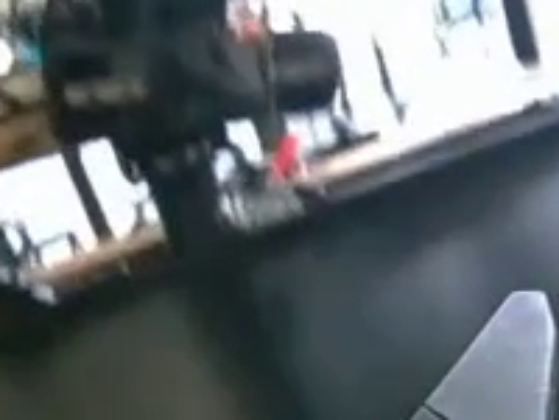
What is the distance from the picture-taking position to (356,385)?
53.3cm

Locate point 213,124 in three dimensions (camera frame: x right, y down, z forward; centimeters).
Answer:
(-3.6, -5.2, 57.8)

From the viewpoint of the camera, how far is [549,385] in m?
0.08

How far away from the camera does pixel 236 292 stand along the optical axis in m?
0.73

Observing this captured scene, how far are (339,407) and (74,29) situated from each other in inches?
12.09

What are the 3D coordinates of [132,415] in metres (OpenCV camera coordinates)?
(-0.086, 0.127, 0.600)

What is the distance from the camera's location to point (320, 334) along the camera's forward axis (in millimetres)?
612

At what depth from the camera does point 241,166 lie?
798 mm

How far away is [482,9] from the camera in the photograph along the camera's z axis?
4596mm

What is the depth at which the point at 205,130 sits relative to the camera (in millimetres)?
586

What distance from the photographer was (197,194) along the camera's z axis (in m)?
0.76

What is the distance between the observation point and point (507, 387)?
0.08m

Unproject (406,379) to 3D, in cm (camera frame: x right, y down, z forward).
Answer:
(7.4, 9.6, 51.8)
